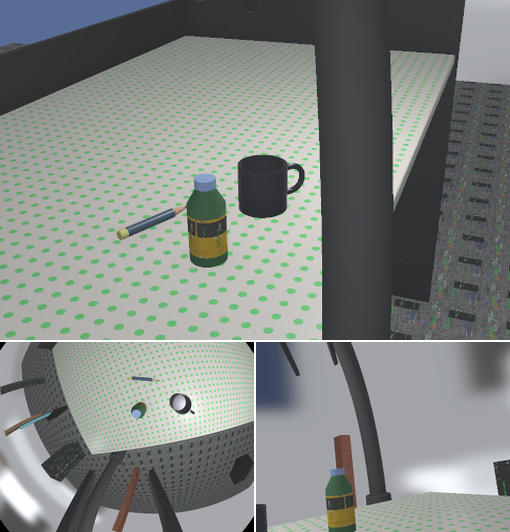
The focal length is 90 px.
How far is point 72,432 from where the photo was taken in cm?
199.2

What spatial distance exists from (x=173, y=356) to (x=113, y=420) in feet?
1.43

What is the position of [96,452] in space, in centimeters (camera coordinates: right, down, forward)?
(-21.4, 11.4, 64.6)

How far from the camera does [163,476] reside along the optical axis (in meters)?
1.85

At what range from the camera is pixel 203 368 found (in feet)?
0.79

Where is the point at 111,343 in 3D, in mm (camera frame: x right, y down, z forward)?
(-74, -453, 291)

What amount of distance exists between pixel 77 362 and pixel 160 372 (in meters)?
0.47

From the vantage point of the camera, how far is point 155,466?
177.1 centimetres

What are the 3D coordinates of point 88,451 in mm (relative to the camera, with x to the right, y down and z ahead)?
(-935, 365, 2132)

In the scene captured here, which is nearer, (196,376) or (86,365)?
(196,376)

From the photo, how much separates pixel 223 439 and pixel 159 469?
1446 mm

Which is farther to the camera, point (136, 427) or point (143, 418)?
point (136, 427)

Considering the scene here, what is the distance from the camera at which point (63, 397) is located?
161.9cm

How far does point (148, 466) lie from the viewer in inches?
71.93

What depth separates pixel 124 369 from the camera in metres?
0.35

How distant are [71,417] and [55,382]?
3.349ft

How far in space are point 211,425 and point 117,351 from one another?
58.9 cm

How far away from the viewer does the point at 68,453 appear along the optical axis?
69.43 inches

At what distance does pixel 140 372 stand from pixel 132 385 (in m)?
0.07

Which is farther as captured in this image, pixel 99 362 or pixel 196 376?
pixel 99 362

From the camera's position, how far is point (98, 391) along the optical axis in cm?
43.4
